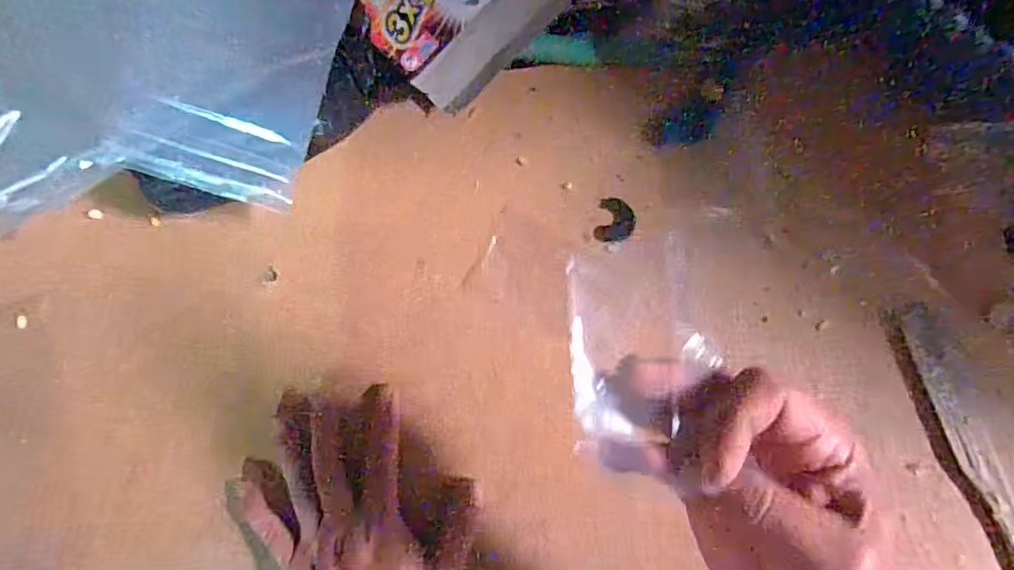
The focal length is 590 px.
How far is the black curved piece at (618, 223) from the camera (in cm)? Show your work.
Edges: (612, 197), (612, 243)
True span ~ 3.3 cm
Span in pixels = 243 - 197 = 46 px
Depth = focal length * true span / span in pixels = 590 * 3.3 / 46 = 42.3 cm
